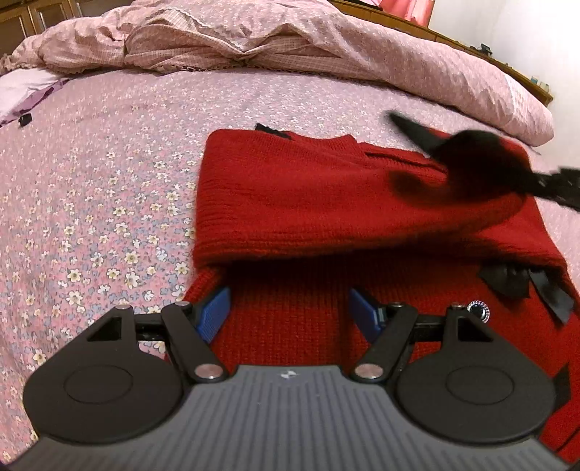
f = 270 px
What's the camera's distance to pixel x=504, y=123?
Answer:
From the viewpoint of this photo, pixel x=504, y=123 is 591 millimeters away.
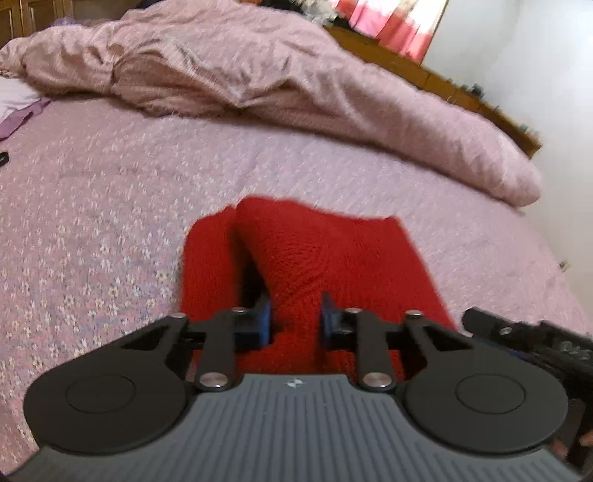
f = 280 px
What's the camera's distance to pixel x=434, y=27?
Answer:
From the viewpoint of this photo, pixel x=434, y=27 is 1873 millimeters away.
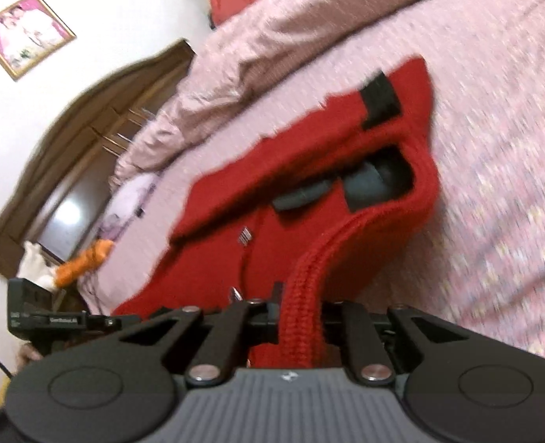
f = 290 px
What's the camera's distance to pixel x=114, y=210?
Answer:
From the viewpoint of this photo, pixel x=114, y=210 is 1106 millimeters away.
